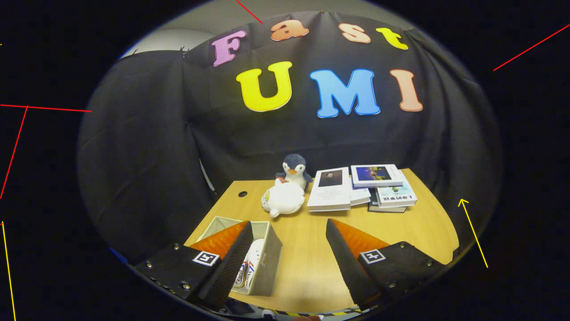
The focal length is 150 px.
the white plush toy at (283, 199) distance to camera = 22.3 inches
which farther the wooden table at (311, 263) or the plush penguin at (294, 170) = the plush penguin
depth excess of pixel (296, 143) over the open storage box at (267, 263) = 20.8 inches
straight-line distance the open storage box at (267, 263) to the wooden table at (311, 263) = 6.3 inches
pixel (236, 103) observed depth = 29.7 inches
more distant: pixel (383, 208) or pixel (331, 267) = pixel (383, 208)
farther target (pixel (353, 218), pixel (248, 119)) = pixel (248, 119)
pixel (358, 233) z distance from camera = 4.2 inches
